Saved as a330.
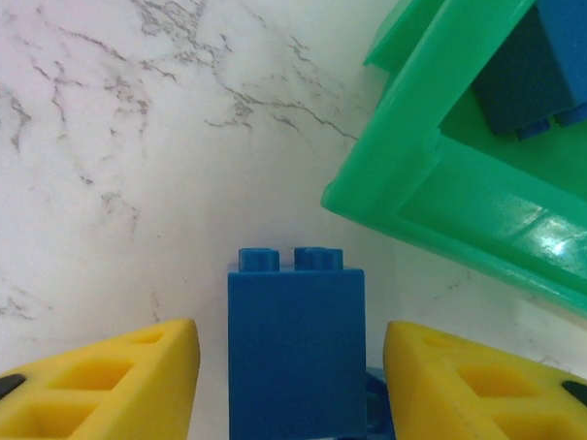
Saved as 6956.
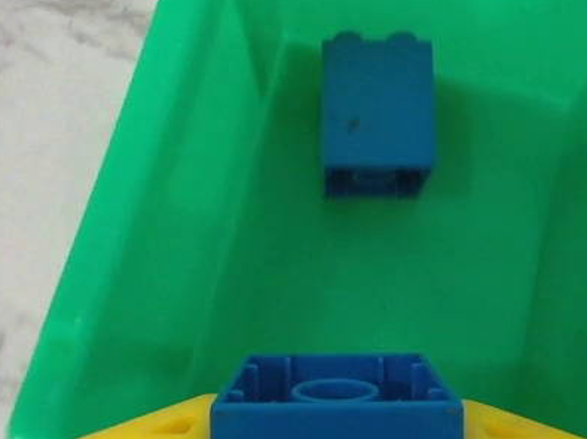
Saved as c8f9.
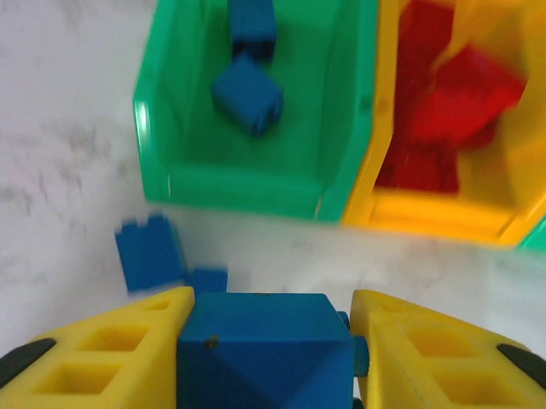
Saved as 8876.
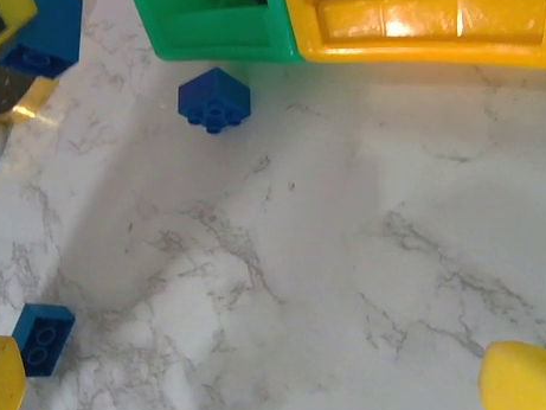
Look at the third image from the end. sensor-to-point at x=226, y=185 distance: 16.9 centimeters
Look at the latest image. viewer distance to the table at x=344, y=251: 22.3 centimeters
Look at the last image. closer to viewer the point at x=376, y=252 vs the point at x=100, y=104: the point at x=376, y=252
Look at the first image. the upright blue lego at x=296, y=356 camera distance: 8.5 centimeters
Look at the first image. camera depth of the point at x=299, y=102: 12.0 centimeters
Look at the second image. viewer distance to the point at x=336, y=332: 18.0 centimeters
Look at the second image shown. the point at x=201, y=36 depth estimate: 12.3 centimeters
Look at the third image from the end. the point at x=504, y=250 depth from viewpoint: 18.2 centimeters
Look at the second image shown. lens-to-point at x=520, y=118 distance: 19.1 centimeters
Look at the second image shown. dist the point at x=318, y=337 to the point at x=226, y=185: 5.5 centimeters
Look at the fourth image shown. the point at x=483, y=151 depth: 19.5 centimeters
